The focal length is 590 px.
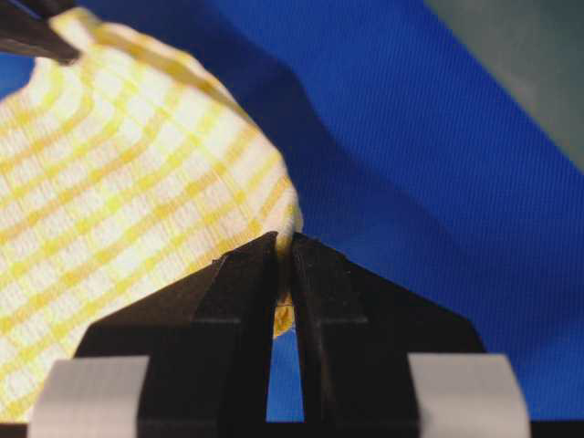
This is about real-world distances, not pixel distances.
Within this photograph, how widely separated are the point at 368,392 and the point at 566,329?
153mm

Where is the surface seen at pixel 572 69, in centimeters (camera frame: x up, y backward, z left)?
(5.5, -20.6, -9.9)

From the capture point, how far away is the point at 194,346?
7.8cm

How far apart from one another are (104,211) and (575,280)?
0.538 ft

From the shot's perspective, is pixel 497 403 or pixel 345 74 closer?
pixel 497 403

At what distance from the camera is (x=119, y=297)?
0.669 ft

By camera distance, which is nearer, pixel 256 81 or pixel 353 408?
pixel 353 408

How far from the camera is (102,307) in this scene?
0.668 feet

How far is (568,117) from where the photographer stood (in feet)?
0.676

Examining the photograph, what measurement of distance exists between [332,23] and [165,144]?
0.079m

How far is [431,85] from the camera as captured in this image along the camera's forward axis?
21.7 centimetres

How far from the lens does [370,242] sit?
0.679 feet

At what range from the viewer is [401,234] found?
0.678 feet

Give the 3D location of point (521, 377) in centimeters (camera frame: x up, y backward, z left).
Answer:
(-5.0, -19.6, -7.7)

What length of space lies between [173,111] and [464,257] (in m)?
0.112

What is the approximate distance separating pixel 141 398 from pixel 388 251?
0.148m

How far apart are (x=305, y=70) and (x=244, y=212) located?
0.061 m

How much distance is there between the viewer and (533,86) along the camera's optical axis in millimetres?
209

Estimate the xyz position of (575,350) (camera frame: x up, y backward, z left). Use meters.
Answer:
(-0.041, -0.196, -0.095)

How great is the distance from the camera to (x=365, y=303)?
0.312ft

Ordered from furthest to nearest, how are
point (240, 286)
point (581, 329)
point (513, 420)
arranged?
point (581, 329), point (240, 286), point (513, 420)

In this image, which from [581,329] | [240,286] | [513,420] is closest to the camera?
[513,420]
